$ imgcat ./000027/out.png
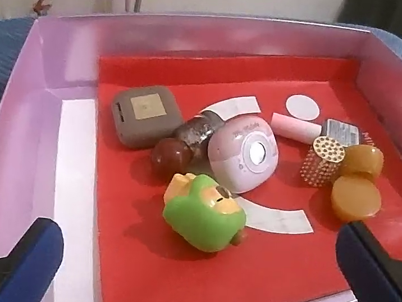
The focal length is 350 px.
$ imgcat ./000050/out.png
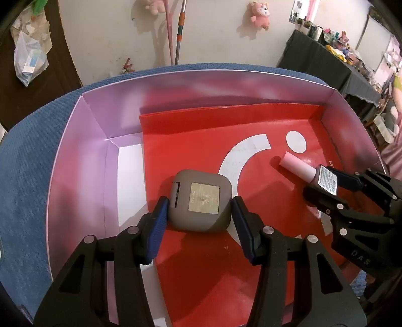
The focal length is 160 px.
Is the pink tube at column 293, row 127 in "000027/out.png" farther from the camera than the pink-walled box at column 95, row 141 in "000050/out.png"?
yes

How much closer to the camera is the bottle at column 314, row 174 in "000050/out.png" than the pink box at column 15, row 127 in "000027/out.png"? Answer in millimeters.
55mm

